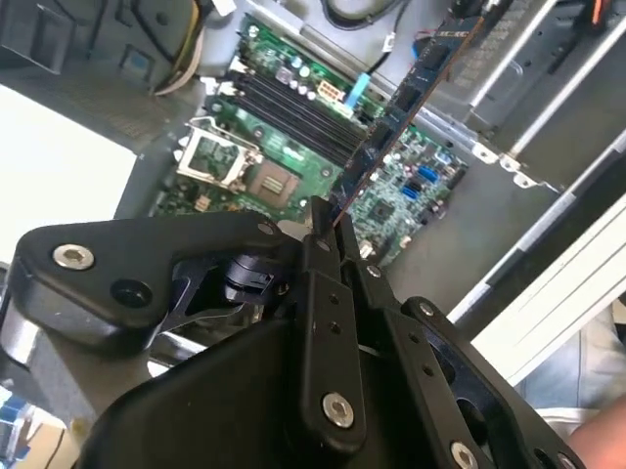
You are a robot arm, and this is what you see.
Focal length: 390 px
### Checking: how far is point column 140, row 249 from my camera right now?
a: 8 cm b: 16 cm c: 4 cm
a: 8 cm

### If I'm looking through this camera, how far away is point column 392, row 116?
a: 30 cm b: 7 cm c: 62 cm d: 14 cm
d: 14 cm

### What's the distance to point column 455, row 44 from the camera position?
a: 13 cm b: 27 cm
a: 13 cm

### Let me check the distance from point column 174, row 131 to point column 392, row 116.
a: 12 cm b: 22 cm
b: 22 cm

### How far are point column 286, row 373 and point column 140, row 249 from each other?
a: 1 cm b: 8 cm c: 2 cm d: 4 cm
d: 4 cm

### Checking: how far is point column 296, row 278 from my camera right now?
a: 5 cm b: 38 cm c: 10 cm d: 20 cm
c: 10 cm

